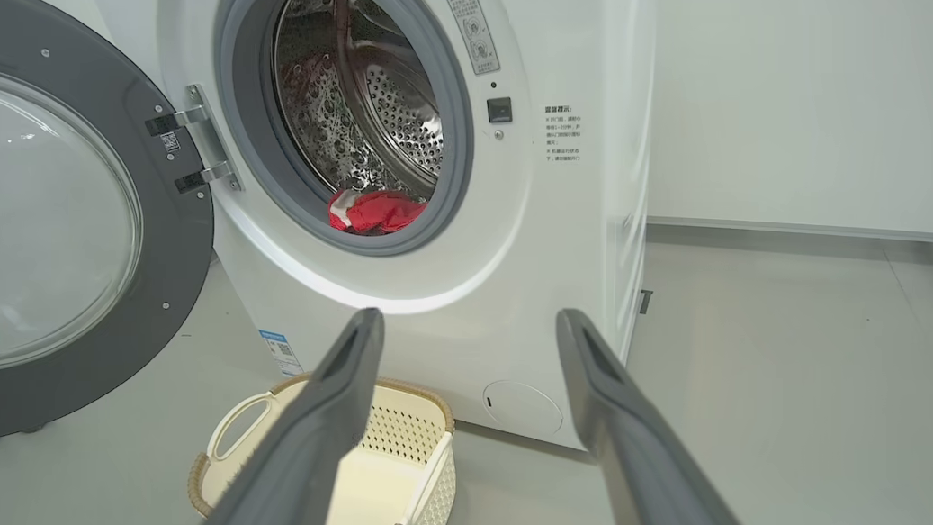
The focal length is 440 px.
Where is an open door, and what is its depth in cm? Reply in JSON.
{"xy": [174, 255], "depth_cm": 51.7}
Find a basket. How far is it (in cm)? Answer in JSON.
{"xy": [408, 517], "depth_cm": 39.1}
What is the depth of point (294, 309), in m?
0.644
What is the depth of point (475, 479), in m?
0.573
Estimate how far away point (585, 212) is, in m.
0.370
